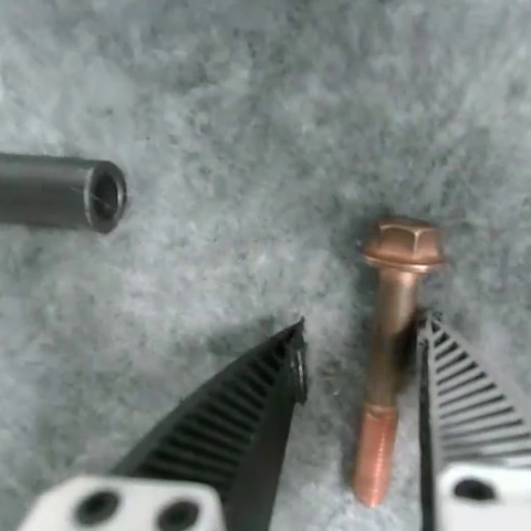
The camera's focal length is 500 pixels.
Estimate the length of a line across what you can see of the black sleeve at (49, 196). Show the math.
Real size ≈ 1.9 cm
Endpoints: (46, 227), (53, 157)
Size in pixels = √((53 − 46)² + (227 − 157)²) = 70 px
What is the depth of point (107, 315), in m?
0.138
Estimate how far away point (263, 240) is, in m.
0.127
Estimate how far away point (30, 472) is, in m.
0.152
